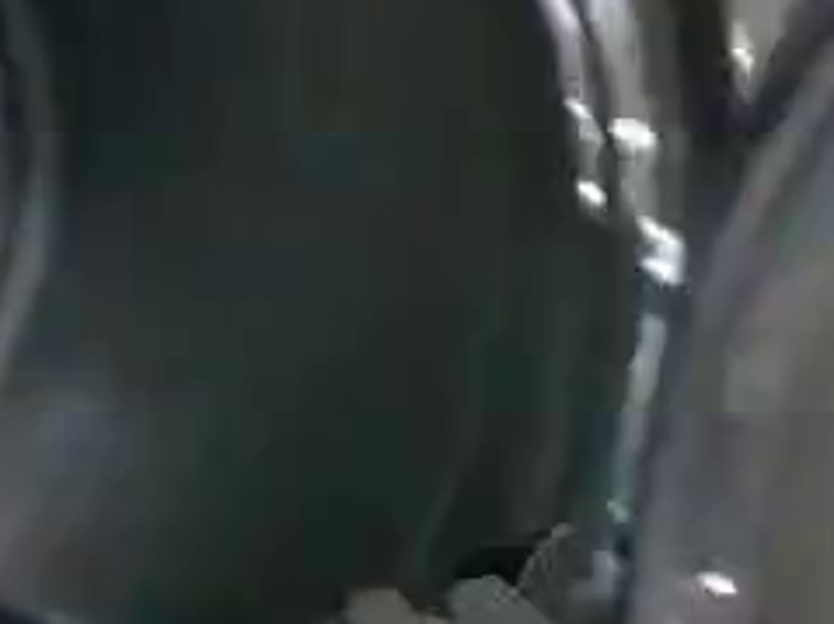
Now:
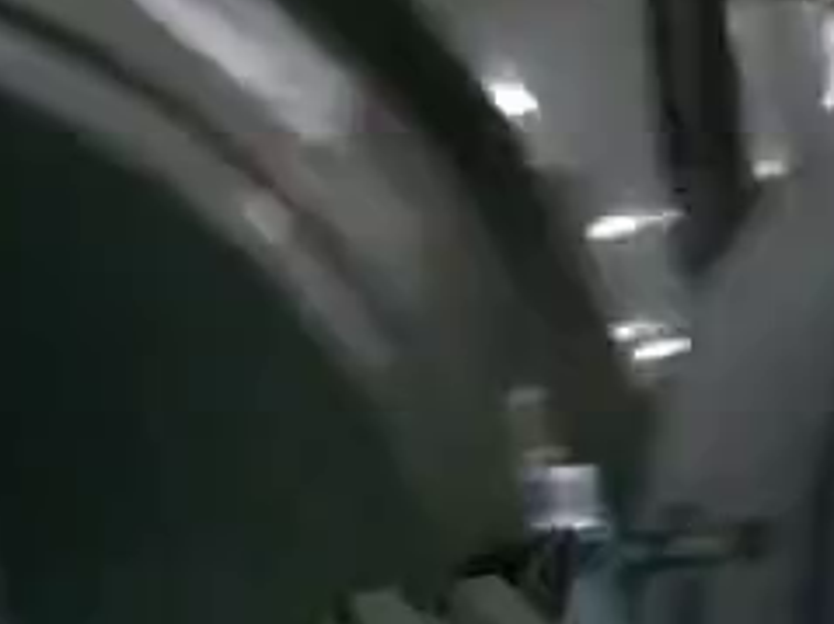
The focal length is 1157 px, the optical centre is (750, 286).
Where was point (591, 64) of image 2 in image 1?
out of view
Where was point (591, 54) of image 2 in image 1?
out of view
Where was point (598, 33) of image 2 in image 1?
out of view
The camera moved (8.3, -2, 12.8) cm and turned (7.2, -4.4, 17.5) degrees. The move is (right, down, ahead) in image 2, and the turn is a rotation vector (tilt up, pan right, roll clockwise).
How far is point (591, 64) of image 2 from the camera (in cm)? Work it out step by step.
In image 1: out of view, so can't triangulate
Depth ≈ 50.1 cm
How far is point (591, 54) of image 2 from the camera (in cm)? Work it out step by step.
In image 1: out of view, so can't triangulate
Depth ≈ 50.2 cm
